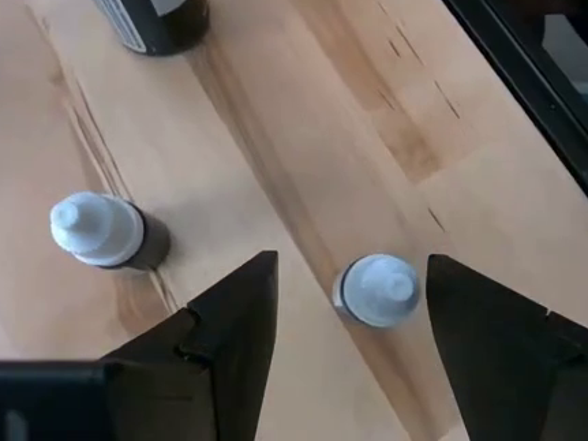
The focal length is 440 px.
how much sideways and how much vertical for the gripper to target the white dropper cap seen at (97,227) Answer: Left 60 millimeters and up 16 millimeters
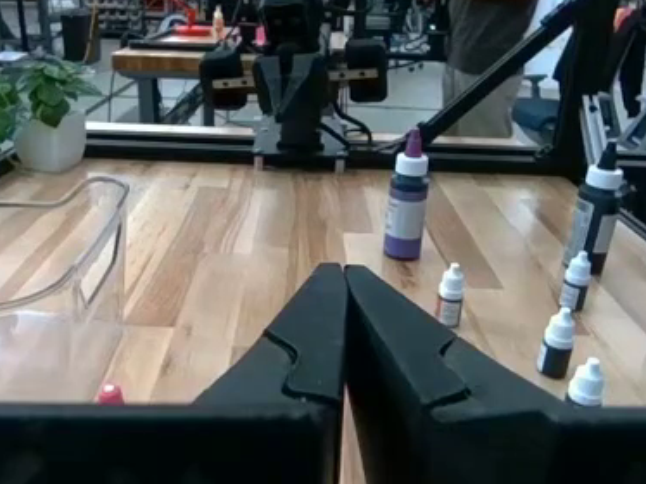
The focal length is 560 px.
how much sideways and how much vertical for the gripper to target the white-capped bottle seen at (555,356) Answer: Right 166 millimeters and down 180 millimeters
